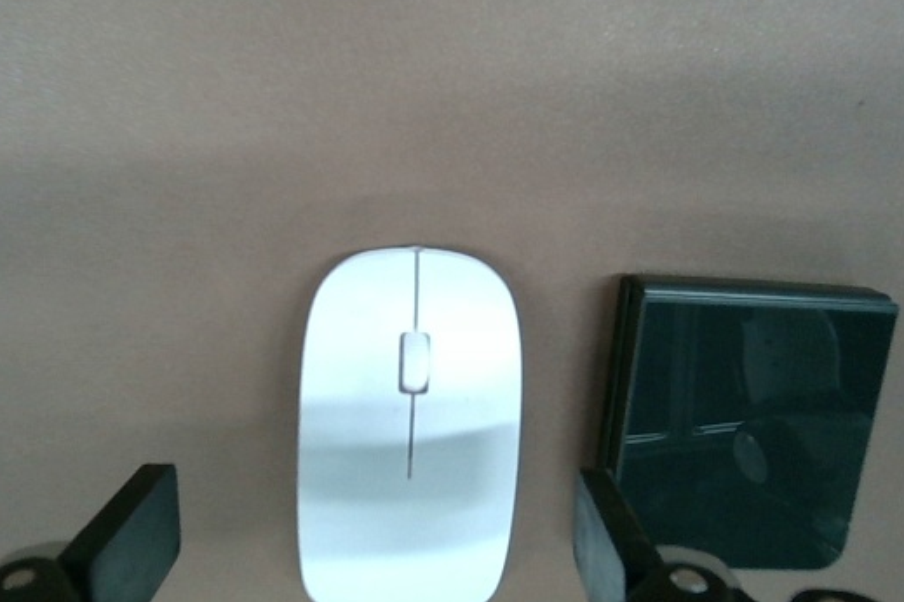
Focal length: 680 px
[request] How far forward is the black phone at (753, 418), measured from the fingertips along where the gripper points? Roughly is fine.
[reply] Something like 2 cm.
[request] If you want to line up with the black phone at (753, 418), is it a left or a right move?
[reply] Right, as far as I can tell.
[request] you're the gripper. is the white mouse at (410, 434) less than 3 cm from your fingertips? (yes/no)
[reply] Yes.
